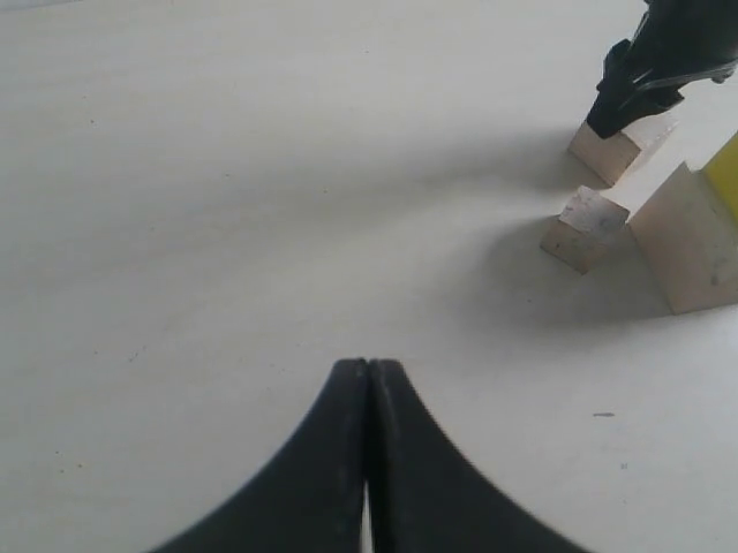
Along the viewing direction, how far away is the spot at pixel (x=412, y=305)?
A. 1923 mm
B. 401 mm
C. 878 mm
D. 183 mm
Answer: B
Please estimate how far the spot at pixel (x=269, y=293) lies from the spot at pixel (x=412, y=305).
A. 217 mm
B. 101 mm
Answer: B
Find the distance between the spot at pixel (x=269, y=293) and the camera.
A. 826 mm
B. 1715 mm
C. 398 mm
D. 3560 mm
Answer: C
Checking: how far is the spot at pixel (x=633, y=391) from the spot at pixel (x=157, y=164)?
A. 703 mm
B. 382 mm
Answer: B
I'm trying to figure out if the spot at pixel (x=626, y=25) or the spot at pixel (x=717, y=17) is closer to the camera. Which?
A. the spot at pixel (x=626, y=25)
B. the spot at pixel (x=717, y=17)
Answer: B
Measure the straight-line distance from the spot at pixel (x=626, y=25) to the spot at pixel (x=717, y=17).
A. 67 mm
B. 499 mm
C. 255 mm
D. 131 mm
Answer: C
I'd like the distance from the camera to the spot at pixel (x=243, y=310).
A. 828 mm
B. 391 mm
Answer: B
